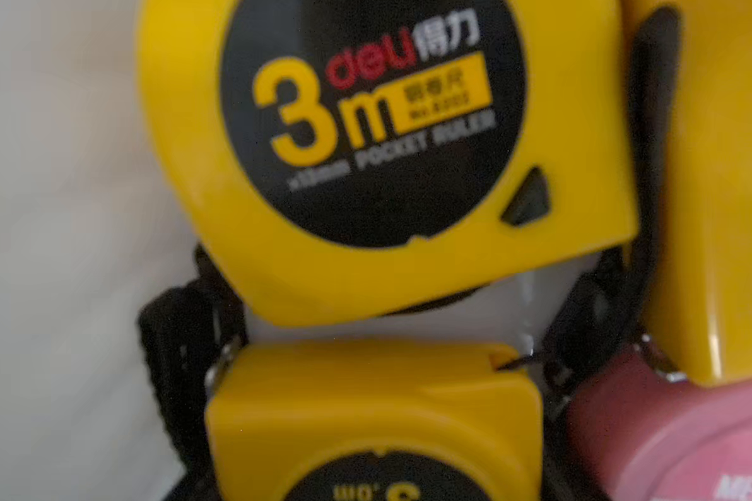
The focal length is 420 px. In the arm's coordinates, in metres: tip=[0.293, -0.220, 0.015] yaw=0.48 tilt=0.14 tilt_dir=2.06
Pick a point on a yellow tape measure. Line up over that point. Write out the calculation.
Yellow tape measure: pixel (373, 398)
Where the gripper would land: (387, 442)
Gap right in the image ~ -0.002 m
Gap up in the image ~ 0.028 m
Image right, in the arm's axes = (cos(yaw), sin(yaw)) = (cos(0.48), sin(0.48)) = (0.887, 0.462)
Image up, in the arm's axes = (-sin(yaw), cos(yaw)) = (-0.462, 0.887)
Move = gap right * image right + gap up * image up = -0.002 * (0.887, 0.462) + 0.028 * (-0.462, 0.887) = (-0.015, 0.024) m
Goal = tip + move = (0.293, -0.220) + (-0.015, 0.024) = (0.278, -0.196) m
Distance to move = sqrt((-0.015)**2 + 0.024**2) = 0.028 m
Lined up to begin with (within 0.02 m)? 0.028 >= 0.02, so no
